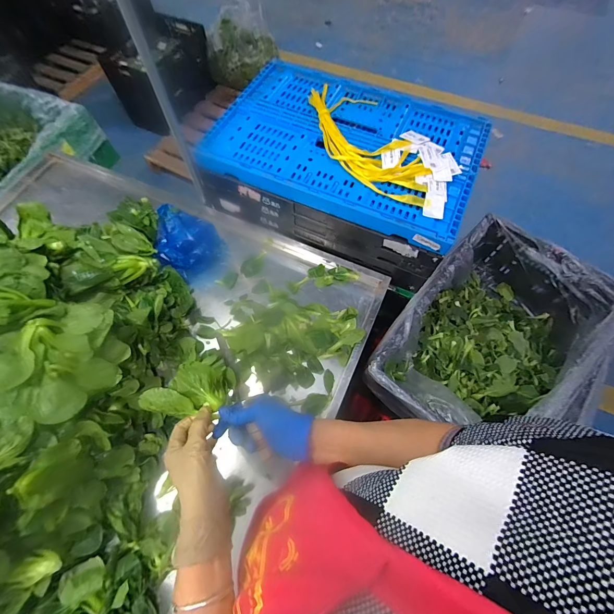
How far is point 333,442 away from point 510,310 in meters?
0.76

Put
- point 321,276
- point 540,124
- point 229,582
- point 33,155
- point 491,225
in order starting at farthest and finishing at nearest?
point 540,124, point 33,155, point 491,225, point 321,276, point 229,582

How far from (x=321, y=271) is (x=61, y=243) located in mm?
514

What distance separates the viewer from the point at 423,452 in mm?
381

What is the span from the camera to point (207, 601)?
12.31 inches

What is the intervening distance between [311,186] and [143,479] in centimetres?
64.0

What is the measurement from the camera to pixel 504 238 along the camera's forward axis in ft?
2.63

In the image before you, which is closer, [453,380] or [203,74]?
[453,380]

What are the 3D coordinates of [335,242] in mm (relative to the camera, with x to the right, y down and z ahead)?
(69, -153, 703)

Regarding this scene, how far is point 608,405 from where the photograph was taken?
50.42 inches

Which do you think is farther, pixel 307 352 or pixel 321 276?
pixel 321 276

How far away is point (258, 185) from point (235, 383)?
0.43 m

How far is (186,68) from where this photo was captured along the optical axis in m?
1.76

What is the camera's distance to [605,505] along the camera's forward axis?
16.0 centimetres

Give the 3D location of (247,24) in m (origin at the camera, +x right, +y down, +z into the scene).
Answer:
(-0.336, -1.590, 1.669)

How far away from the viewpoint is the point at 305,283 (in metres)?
0.72

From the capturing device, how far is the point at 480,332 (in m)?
0.77

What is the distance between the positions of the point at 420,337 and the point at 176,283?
60.3 cm

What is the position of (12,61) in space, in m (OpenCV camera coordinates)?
(-1.653, -1.378, 1.668)

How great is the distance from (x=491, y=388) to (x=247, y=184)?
0.74 m

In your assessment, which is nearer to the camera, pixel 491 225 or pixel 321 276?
pixel 321 276

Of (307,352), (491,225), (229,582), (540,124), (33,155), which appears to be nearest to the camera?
(229,582)

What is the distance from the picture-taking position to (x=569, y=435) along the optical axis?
20.6cm
